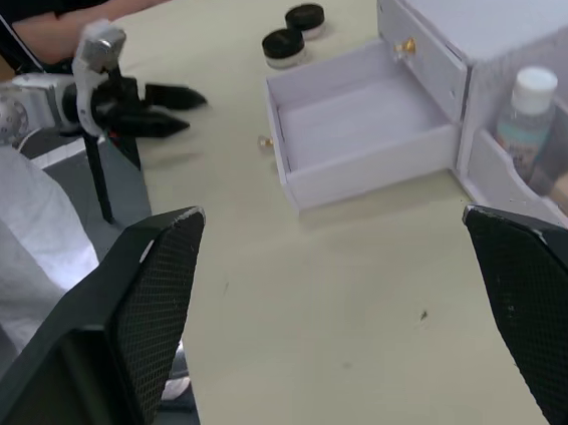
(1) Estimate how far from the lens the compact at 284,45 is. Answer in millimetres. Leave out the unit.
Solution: 469
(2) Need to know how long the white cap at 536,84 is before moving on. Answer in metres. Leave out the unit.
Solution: 0.030
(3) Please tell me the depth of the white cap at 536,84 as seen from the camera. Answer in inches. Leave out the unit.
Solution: 9.1
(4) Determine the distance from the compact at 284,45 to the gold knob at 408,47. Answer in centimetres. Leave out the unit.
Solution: 19.7
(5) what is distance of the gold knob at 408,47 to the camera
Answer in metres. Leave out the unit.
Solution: 0.312
